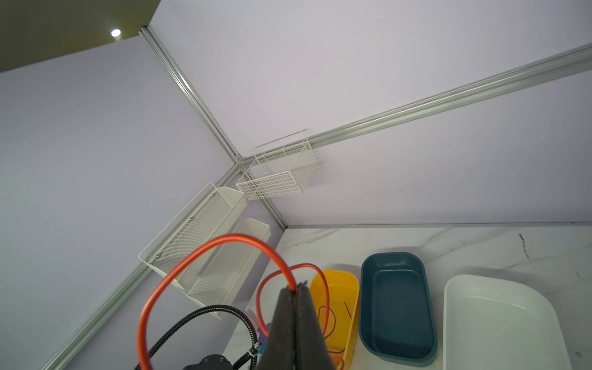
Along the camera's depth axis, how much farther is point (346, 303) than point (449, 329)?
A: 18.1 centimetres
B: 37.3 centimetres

A: 18.1 centimetres

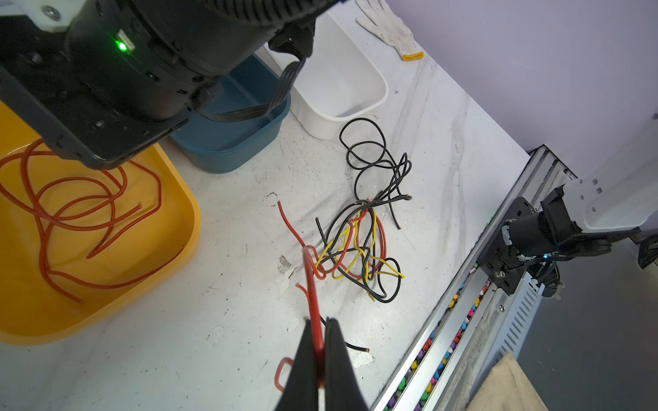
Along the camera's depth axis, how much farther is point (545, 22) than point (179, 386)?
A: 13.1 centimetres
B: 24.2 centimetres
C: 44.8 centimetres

B: 24.2 centimetres

